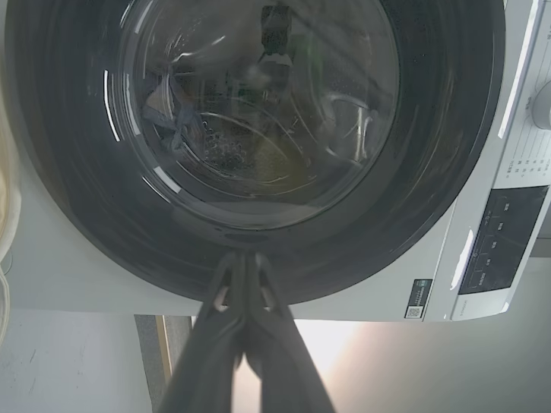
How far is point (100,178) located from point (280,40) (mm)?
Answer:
254 millimeters
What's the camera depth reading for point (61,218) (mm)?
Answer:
484 millimeters
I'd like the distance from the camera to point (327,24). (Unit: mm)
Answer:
405 millimeters
